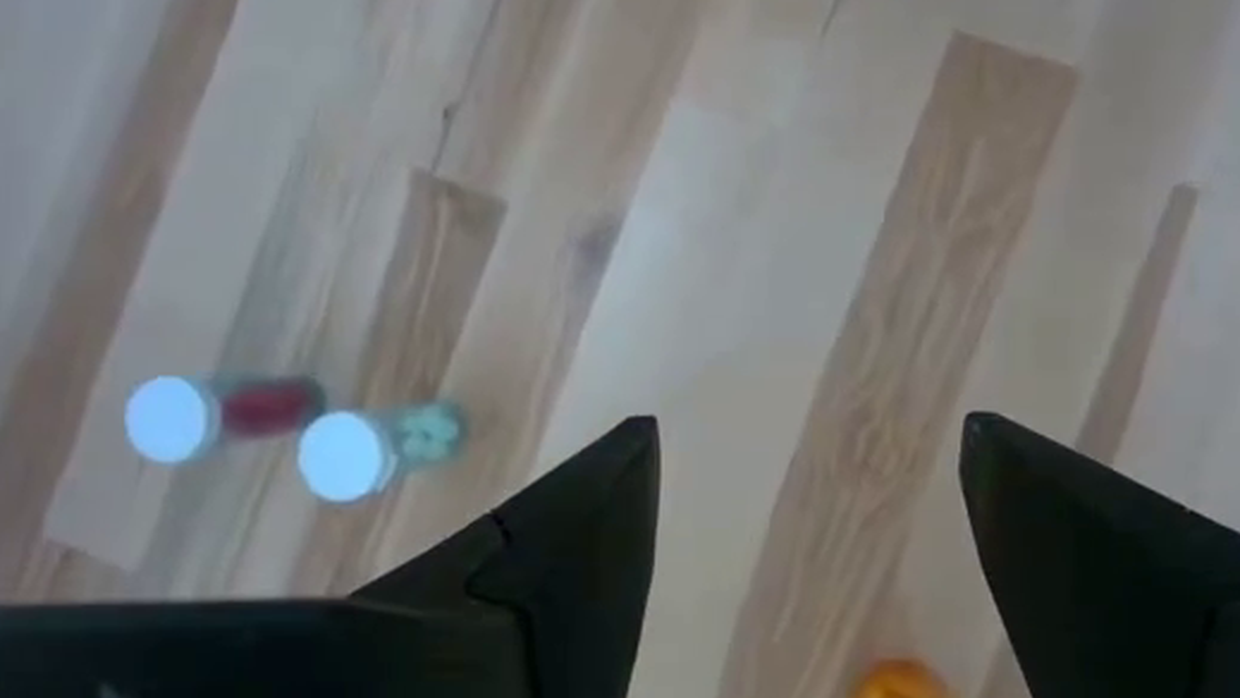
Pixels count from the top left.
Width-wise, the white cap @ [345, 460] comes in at 29 mm.
